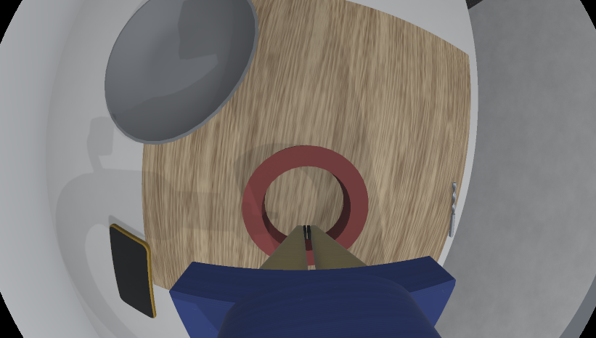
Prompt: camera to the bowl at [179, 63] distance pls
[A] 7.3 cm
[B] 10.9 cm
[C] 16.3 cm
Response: [C]

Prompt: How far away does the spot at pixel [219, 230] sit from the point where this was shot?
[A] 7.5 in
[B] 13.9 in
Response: [A]

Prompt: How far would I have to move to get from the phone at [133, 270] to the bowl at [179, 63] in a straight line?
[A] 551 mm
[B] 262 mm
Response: [B]

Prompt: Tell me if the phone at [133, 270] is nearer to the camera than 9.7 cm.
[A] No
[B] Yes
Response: [A]

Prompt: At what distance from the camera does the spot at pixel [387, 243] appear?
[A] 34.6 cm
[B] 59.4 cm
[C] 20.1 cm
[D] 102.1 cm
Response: [C]

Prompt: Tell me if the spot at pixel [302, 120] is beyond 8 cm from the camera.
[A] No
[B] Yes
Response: [B]

